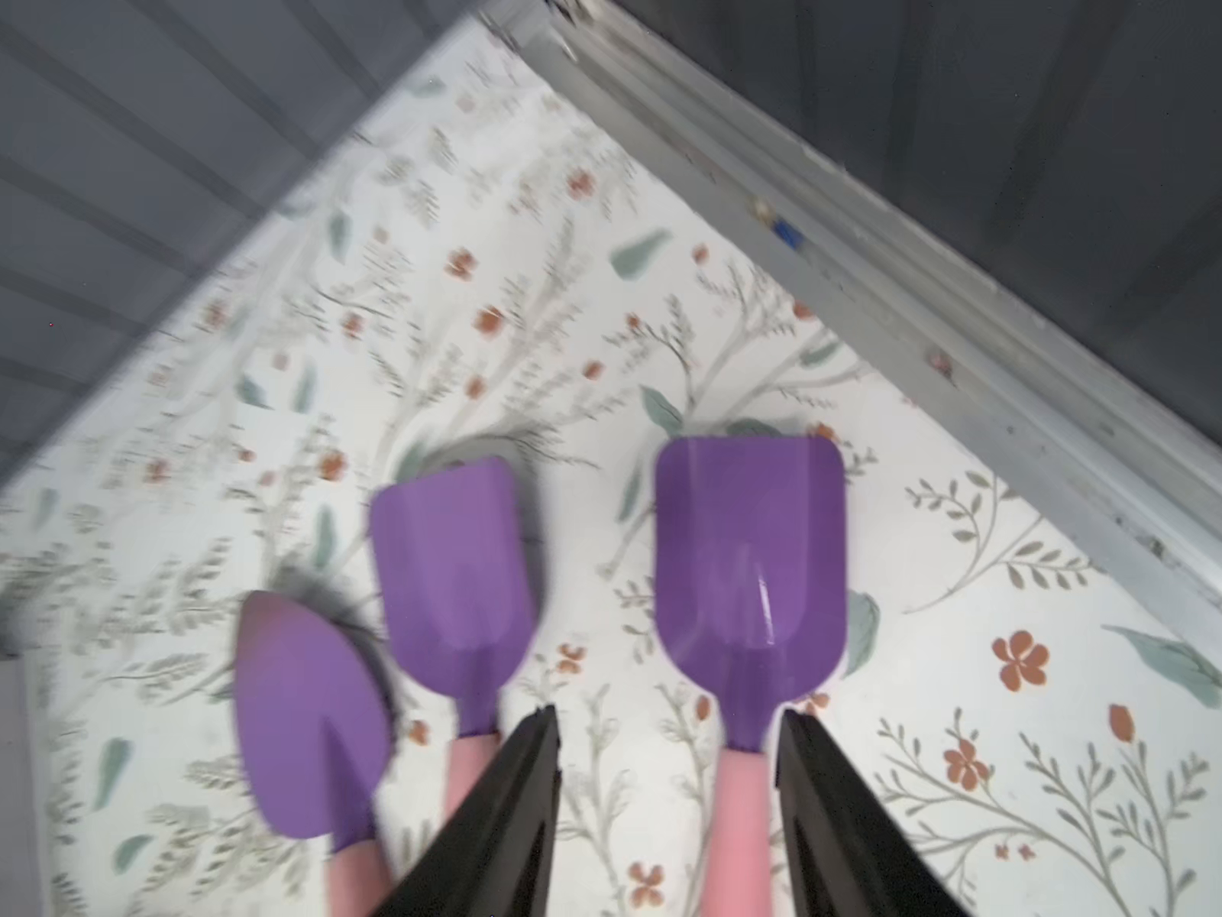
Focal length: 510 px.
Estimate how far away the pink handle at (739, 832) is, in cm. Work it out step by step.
Real span ≈ 1.9 cm
Edge pixels: (710, 832), (768, 832)
Span in pixels = 768 − 710 = 58 px
Distance = focal length × real span ÷ span in pixels = 510 × 1.9 ÷ 58 = 16.7 cm
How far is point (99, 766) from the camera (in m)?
0.260
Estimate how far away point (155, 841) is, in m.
0.241
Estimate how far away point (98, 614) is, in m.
0.286
